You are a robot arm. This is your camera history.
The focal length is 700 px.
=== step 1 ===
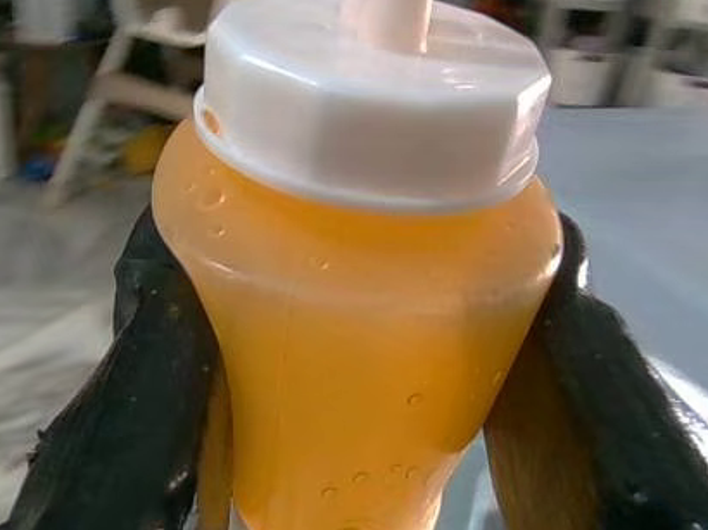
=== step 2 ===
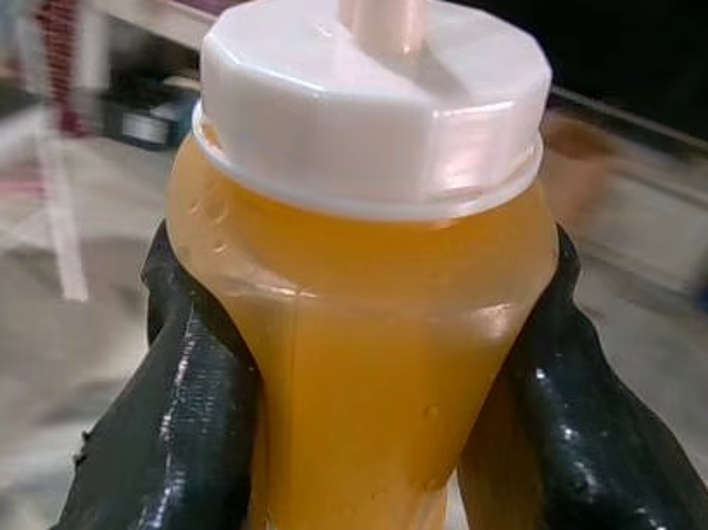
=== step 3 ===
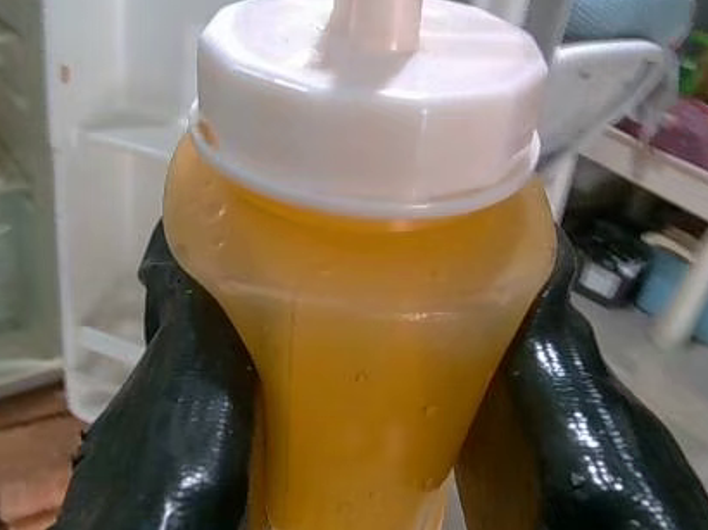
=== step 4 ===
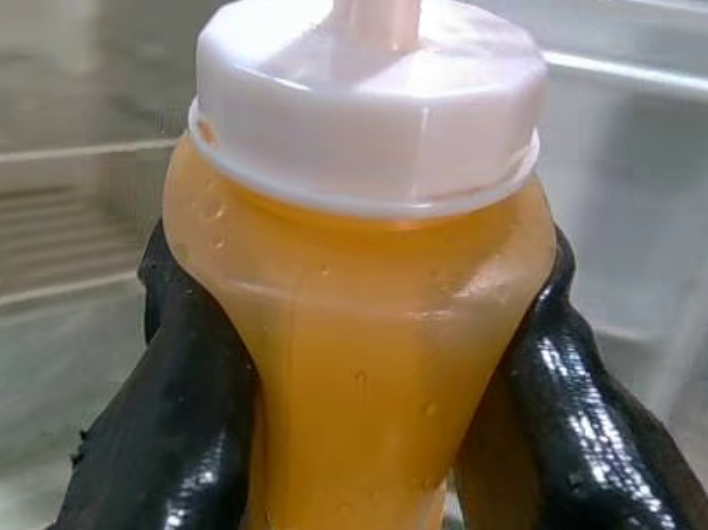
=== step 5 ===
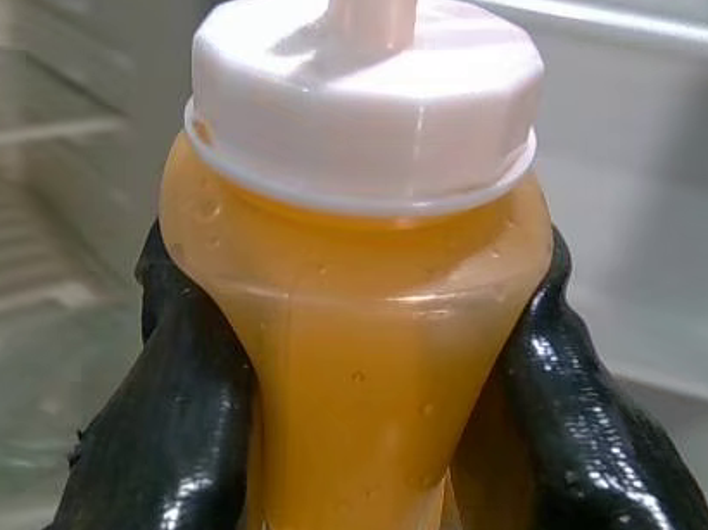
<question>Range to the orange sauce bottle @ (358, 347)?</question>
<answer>6.3 centimeters</answer>
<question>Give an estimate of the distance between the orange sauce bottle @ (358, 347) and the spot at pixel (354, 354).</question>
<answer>0.1 centimeters</answer>
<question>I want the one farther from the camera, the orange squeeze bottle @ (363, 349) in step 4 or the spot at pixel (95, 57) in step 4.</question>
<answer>the spot at pixel (95, 57) in step 4</answer>
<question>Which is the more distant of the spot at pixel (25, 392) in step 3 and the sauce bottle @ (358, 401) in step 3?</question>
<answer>the spot at pixel (25, 392) in step 3</answer>
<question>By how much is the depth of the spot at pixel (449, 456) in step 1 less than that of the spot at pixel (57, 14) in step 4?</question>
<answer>74.9 centimeters</answer>
